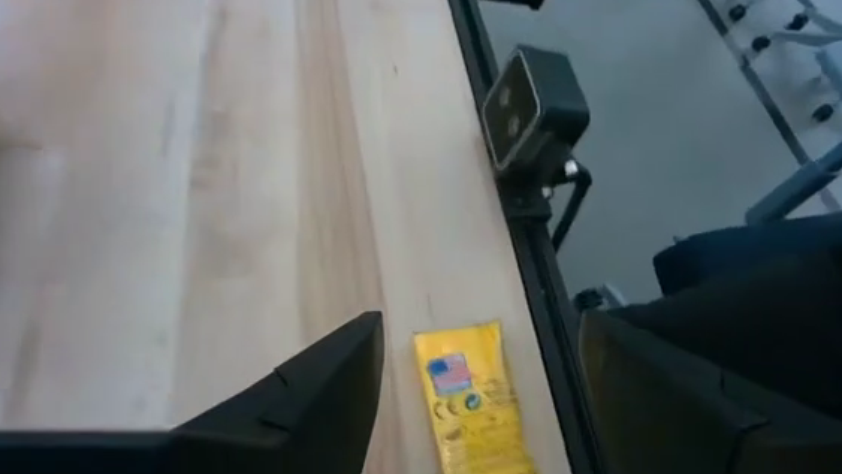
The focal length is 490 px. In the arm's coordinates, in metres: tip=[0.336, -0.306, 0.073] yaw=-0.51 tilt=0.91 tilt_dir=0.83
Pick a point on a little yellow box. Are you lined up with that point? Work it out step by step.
Little yellow box: at (474, 414)
Spot straight below the gripper: (406, 406)
Error right in the picture ~ 0.020 m
Error up in the picture ~ -0.006 m
Picture right, in the arm's axes = (cos(yaw), sin(yaw)) = (cos(-0.51), sin(-0.51)) = (0.873, -0.488)
Picture up, in the arm's axes = (-sin(yaw), cos(yaw)) = (0.488, 0.873)
Move = error right * picture right + error up * picture up = 0.020 * (0.873, -0.488) + (-0.006) * (0.488, 0.873) = (0.015, -0.015) m
Goal = tip + move = (0.336, -0.306) + (0.015, -0.015) = (0.351, -0.321) m
Length of the move = sqrt(0.015**2 + (-0.015)**2) = 0.021 m
Lined up (within 0.02 m)? 0.021 >= 0.02, so no
